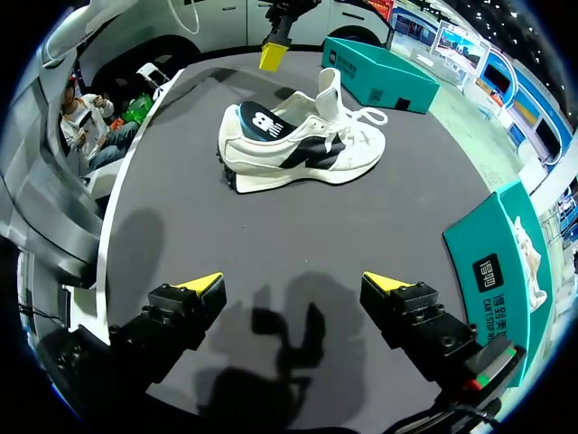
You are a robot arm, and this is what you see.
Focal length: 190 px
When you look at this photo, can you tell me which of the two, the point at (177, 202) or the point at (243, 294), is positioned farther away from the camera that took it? the point at (177, 202)
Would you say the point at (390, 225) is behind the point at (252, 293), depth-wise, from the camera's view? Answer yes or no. yes
